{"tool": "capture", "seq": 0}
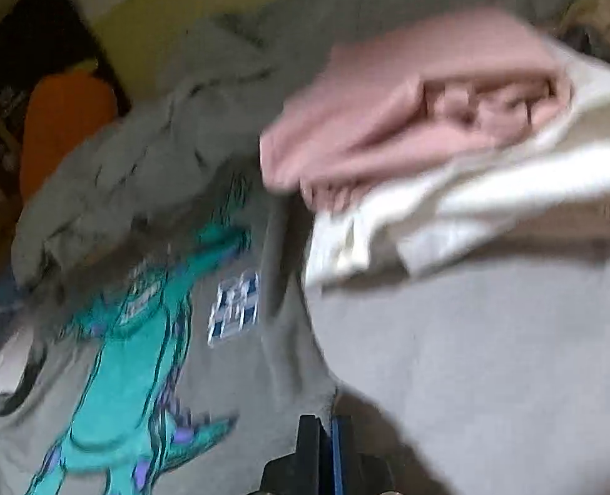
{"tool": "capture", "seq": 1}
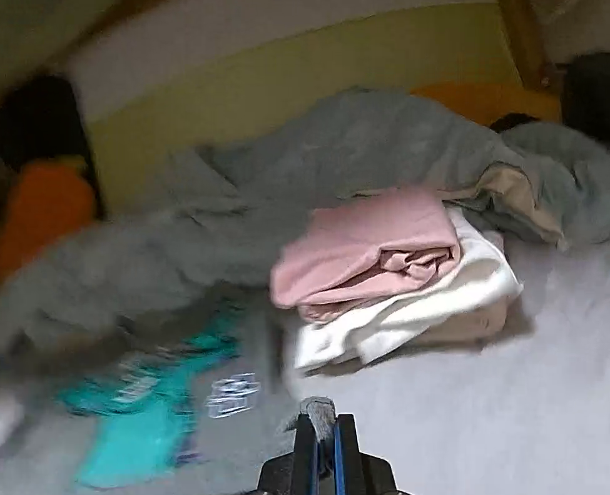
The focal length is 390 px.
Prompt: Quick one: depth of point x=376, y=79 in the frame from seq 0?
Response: ~8.3 in

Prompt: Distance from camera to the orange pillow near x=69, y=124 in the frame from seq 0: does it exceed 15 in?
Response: yes

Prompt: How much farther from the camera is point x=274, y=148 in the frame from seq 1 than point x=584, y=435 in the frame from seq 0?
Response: 34.6 in

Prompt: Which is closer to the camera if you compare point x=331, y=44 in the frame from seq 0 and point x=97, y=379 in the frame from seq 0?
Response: point x=97, y=379 in the frame from seq 0

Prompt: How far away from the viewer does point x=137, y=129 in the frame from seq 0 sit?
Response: ~28.2 in

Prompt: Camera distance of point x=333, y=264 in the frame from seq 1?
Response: ~14.2 in

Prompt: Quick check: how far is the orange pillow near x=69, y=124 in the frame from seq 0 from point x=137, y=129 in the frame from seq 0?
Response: ~17.9 in

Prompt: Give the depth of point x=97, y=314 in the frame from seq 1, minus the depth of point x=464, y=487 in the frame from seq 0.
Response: 25.3 in

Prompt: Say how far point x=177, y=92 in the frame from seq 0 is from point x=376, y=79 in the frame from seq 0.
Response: ~22.4 in

